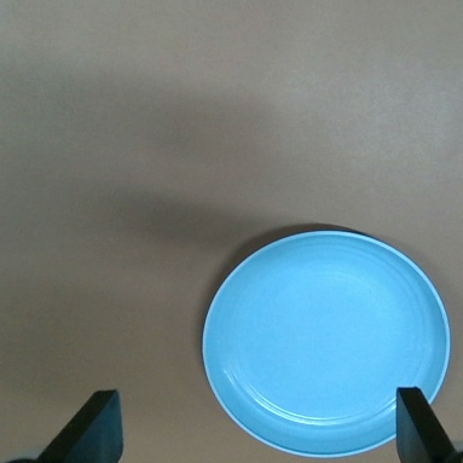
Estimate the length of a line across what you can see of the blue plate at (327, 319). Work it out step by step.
Physical size ≈ 19.7 cm
Edge pixels: (241, 426), (409, 259)
Apparent size = √((409 - 241)² + (426 - 259)²) = 237 px
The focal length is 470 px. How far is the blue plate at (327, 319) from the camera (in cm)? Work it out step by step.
Depth = focal length · physical size / apparent size = 470 · 19.7 / 237 = 39.1 cm
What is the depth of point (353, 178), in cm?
37.0
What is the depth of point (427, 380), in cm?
38.6
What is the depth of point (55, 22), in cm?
34.6
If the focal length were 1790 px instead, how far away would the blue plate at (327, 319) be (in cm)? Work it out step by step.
Depth = focal length · physical size / apparent size = 1790 · 19.7 / 237 = 148.8 cm
